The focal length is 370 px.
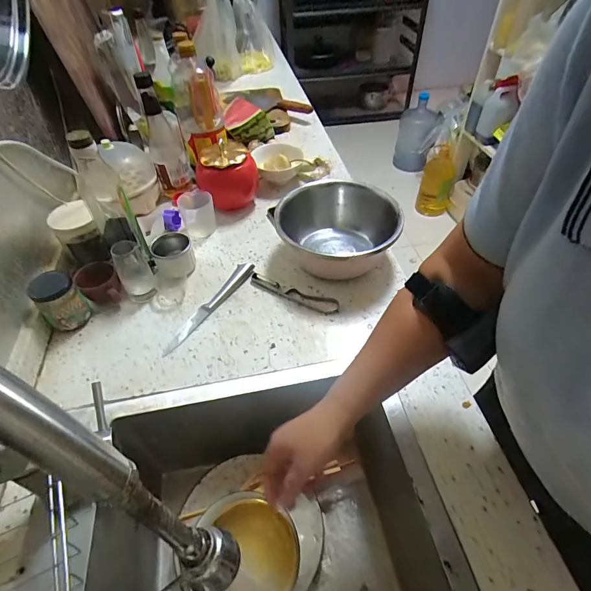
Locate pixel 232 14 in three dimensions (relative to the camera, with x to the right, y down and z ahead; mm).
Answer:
(-226, -1004, 1330)

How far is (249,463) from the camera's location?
0.574m

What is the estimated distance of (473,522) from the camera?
39.2 cm

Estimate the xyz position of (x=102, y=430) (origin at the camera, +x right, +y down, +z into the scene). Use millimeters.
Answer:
(-219, 153, 421)

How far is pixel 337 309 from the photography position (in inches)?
23.77

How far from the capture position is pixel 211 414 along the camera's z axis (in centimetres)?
52.0

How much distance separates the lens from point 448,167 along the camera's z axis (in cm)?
202.8

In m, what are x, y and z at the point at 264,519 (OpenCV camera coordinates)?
(-0.040, 0.292, 0.485)

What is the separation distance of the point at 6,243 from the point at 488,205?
63.0 centimetres

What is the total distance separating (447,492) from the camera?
41.5 centimetres

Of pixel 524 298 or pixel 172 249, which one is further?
pixel 172 249

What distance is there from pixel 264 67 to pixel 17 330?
54.55 inches

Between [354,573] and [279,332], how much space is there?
349 millimetres

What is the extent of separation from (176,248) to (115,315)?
0.513 ft

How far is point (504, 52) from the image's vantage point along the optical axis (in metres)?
1.567

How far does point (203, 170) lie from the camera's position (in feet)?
2.394

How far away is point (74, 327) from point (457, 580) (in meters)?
0.598

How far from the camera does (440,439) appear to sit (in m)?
0.453

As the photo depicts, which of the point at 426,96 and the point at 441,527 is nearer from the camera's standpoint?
the point at 441,527

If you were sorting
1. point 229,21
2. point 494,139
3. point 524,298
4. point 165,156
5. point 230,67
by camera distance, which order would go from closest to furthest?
1. point 524,298
2. point 165,156
3. point 229,21
4. point 230,67
5. point 494,139

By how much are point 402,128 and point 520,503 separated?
2.465 meters

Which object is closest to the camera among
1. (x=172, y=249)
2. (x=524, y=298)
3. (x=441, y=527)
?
(x=524, y=298)

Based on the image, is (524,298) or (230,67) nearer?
(524,298)
